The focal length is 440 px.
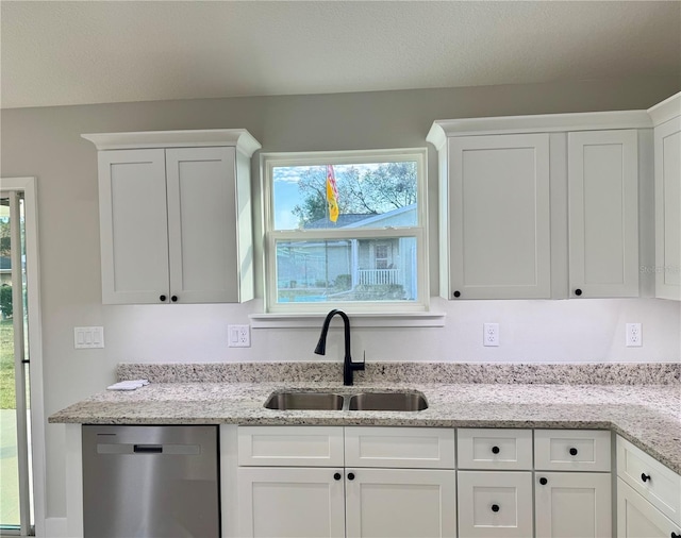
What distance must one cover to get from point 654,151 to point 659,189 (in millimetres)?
185

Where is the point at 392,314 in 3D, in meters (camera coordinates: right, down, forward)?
(0.28, 0.25, 2.37)

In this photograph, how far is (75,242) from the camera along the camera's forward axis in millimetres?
2475

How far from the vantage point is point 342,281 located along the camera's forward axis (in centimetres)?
248

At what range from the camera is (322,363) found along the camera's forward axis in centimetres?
241

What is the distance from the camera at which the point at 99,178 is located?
7.18 feet

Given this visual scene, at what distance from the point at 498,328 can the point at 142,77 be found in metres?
2.28

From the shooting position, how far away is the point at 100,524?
1889 mm

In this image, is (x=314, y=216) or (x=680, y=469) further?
(x=314, y=216)

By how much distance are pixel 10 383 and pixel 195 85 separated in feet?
6.67

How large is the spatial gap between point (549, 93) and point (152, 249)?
7.32ft

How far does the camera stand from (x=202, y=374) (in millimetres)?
2438

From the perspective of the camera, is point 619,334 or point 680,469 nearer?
point 680,469

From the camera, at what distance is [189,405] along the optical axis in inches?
79.0

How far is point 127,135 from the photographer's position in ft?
6.98

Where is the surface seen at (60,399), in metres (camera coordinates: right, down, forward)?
(-1.60, 0.74, 2.49)

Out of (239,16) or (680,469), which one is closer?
(680,469)

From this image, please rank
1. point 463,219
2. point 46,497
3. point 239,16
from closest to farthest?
point 239,16 < point 463,219 < point 46,497

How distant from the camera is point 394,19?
182 centimetres

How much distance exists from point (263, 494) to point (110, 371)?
123 cm

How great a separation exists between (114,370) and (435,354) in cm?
182

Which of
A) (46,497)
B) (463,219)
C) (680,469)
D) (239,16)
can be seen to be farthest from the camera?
(46,497)

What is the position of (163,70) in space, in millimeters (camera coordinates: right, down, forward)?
(-881, -987, 2164)
